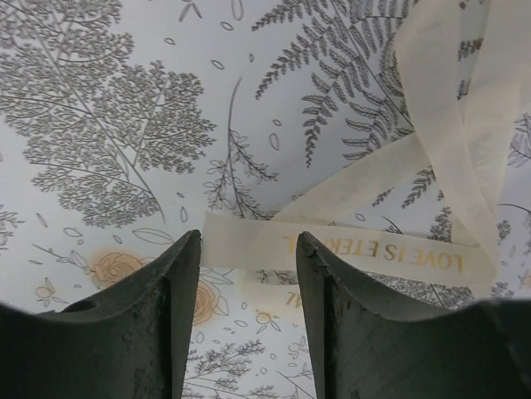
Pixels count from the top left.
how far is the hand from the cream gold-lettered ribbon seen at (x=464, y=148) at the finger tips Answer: The gap is 12.6 cm.
